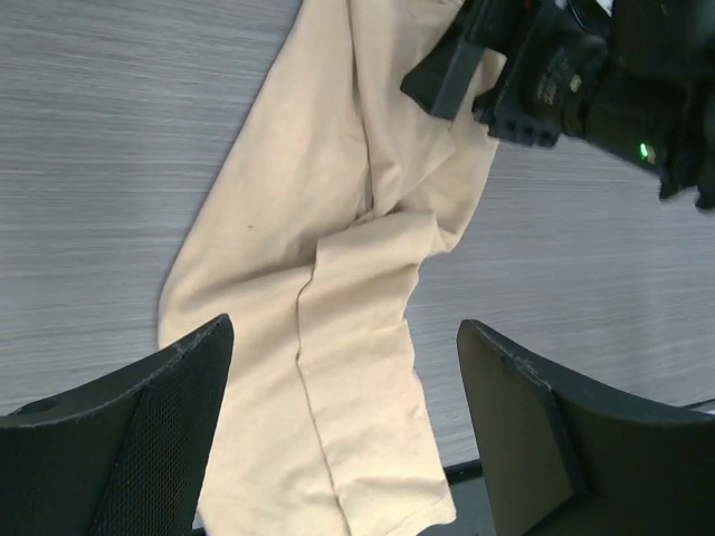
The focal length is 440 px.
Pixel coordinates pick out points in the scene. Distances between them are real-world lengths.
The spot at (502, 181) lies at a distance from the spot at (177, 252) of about 304 mm.
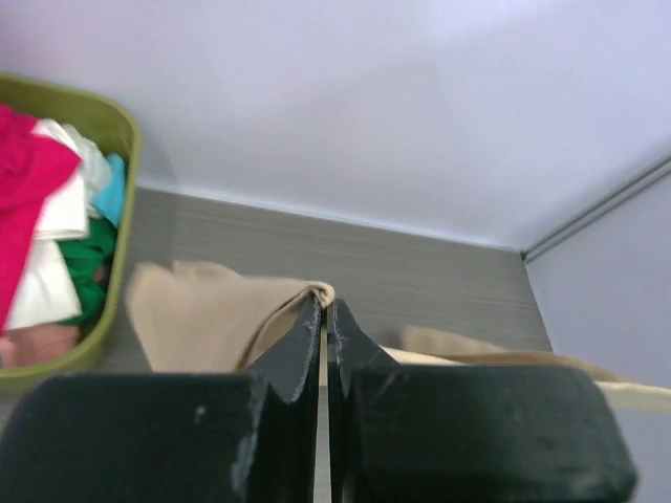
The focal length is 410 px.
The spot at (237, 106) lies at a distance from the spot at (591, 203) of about 764 mm.
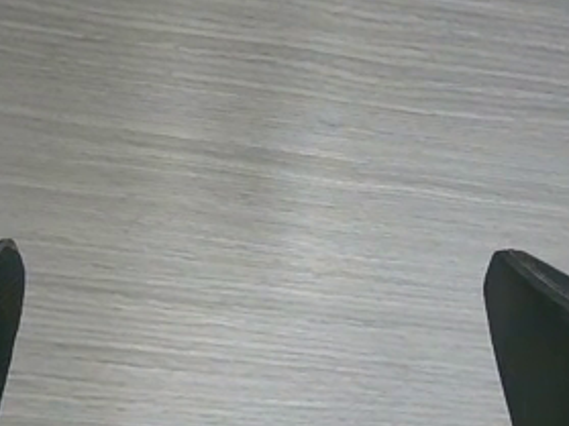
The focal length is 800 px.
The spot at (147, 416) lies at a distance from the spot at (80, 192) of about 102 mm.
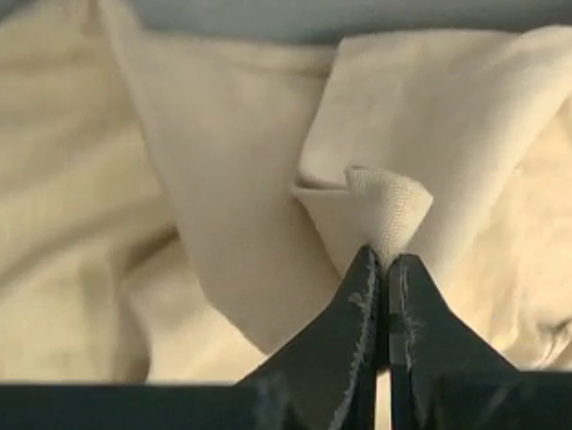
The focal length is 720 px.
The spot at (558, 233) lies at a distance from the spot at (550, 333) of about 49 mm.
